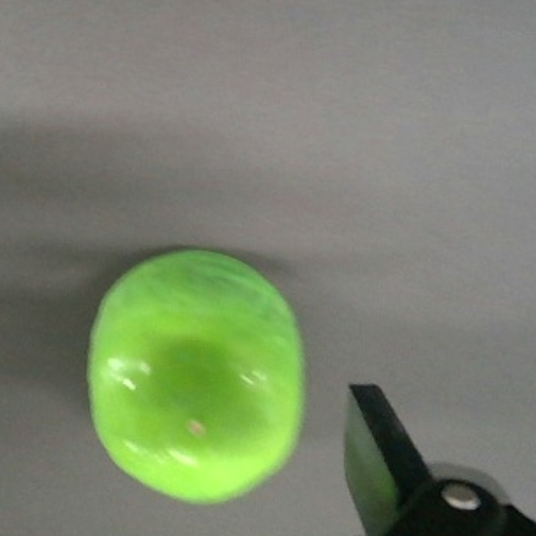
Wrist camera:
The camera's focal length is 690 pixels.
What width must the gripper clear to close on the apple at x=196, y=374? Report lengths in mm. ~66 mm
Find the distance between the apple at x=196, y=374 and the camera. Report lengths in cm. ~19.3 cm
